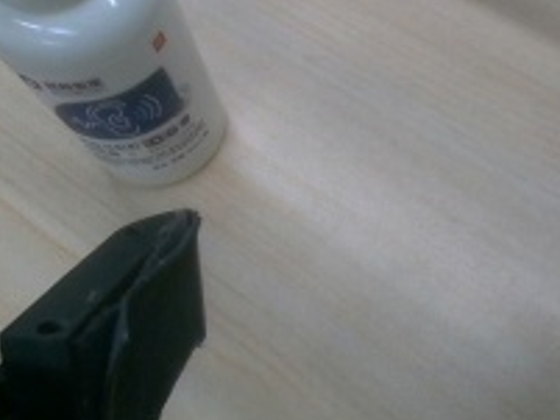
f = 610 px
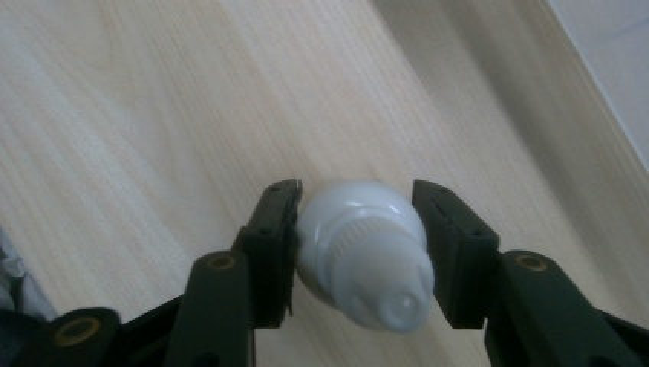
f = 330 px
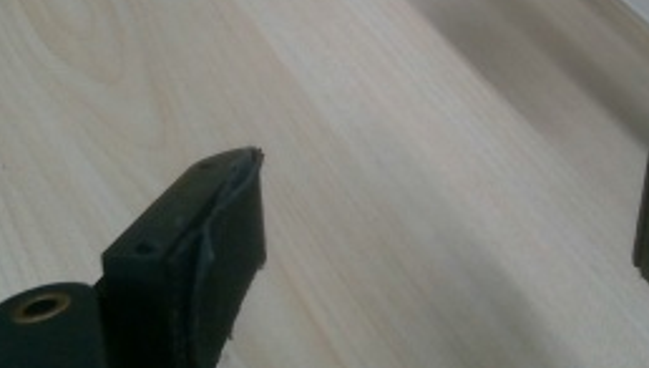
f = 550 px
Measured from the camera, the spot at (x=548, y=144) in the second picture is 13cm away.
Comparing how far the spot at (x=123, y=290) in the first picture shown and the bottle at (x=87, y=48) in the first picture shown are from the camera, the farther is the bottle at (x=87, y=48) in the first picture shown.
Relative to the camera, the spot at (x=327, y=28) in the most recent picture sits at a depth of 18cm.
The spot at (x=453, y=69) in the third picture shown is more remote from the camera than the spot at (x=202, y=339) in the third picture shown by 9cm.
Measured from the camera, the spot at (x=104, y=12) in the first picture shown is 10cm away.
